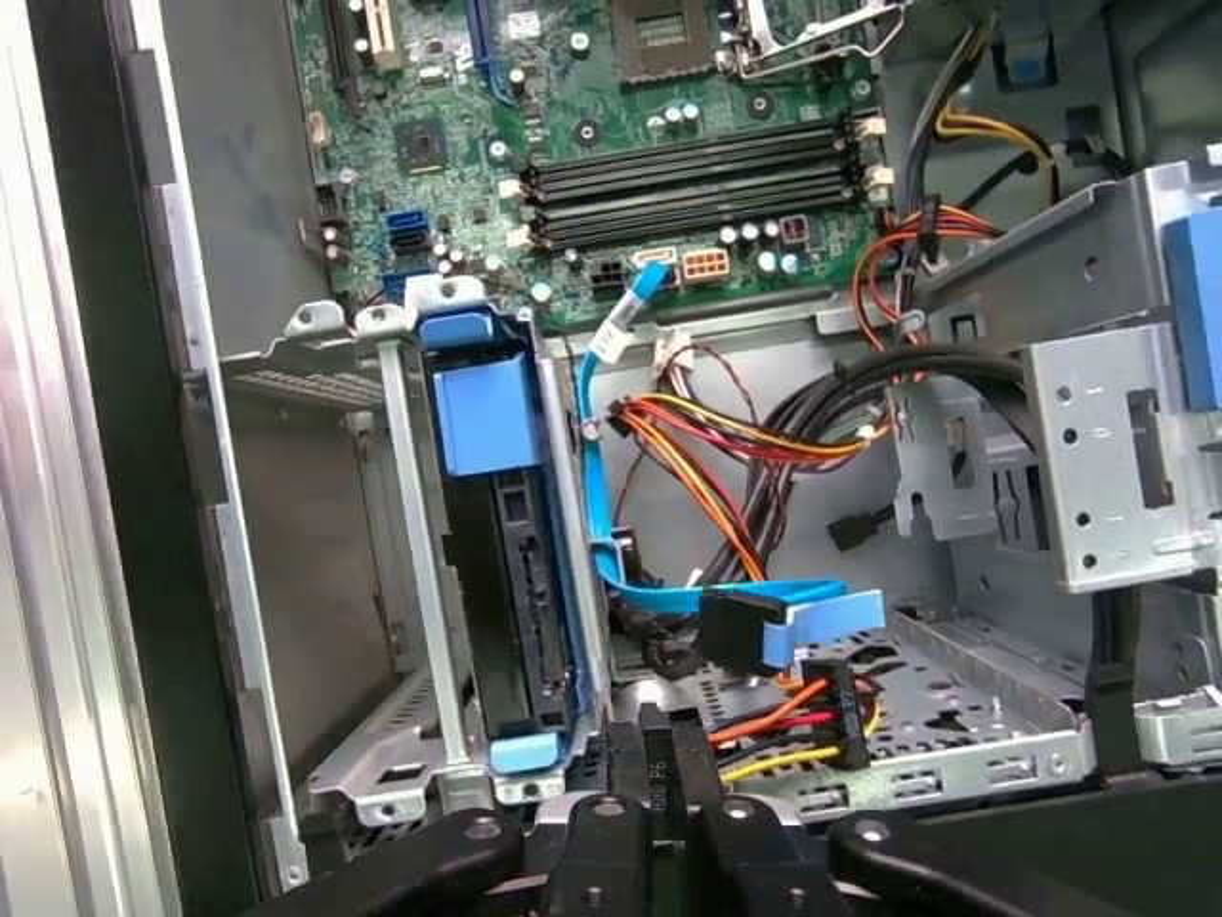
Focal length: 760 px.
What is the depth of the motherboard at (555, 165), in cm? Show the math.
Physical size ≈ 24.1 cm
Edges: (314, 165), (879, 165)
Size in the image = 879 - 314 = 565 px
Distance = focal length · physical size / size in the image = 760 · 24.1 / 565 = 32.4 cm
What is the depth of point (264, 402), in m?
0.25
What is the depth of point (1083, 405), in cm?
18.0
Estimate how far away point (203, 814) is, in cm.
17.3
